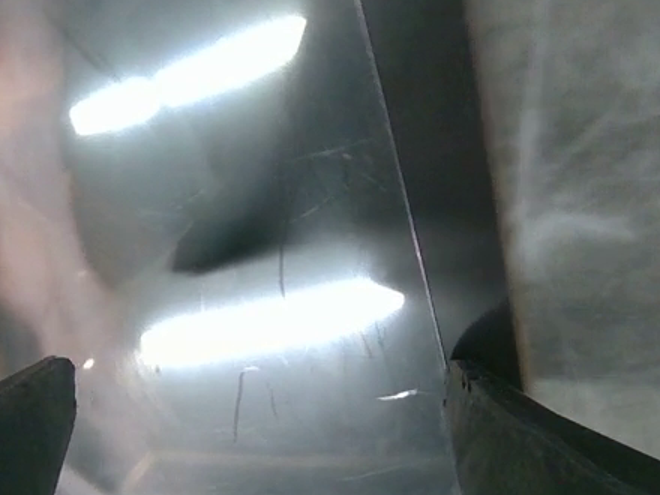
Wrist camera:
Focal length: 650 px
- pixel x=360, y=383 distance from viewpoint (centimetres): 16
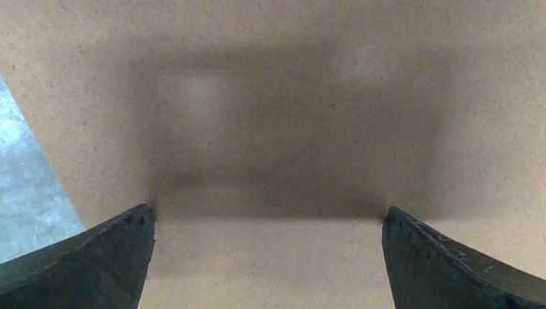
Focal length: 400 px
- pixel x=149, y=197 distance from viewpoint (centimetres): 15
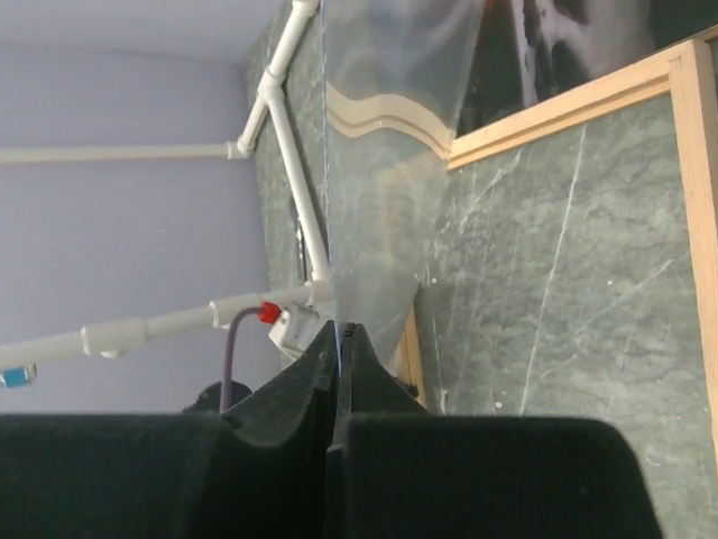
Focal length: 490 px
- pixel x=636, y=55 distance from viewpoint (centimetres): 31
